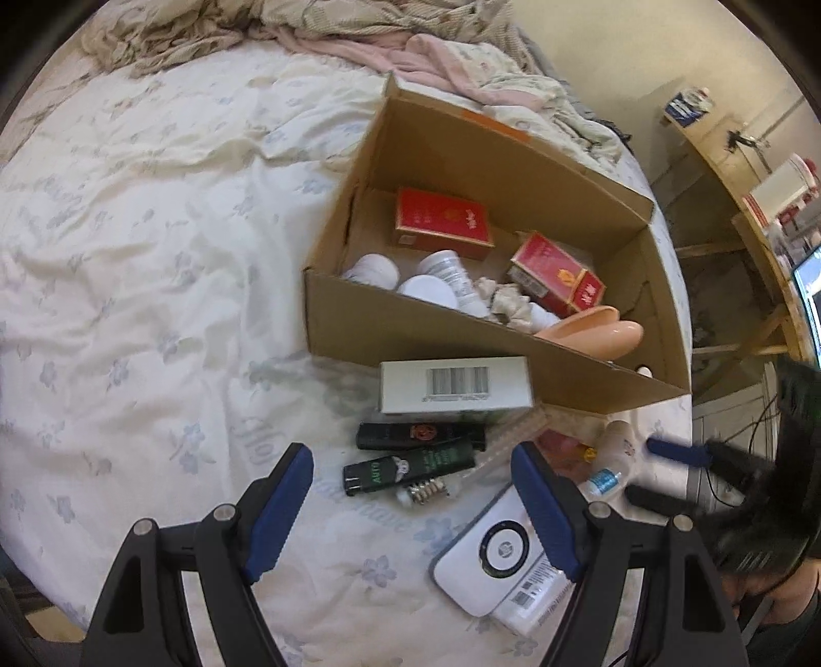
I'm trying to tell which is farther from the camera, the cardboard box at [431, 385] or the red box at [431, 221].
The red box sits farther back.
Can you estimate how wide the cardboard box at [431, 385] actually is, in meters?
Around 0.027 m across.
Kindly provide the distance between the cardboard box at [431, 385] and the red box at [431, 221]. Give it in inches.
6.1 in
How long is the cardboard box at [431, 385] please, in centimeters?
around 7.7 cm
